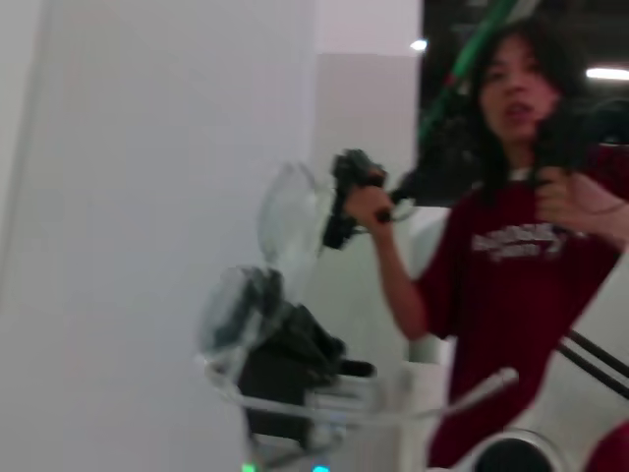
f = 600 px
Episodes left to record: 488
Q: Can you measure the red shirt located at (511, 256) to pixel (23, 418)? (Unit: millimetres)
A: 778 mm
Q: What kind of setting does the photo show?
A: The photo shows an indoor space with plain, pale walls or panels and a dark area with lights in the background.
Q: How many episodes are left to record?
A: There are 488 episodes left to record.
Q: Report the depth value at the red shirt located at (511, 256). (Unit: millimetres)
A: 1034 mm
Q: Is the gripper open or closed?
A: It appears to be open.
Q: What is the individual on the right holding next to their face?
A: The individual is holding a dark, handheld device next to their face.
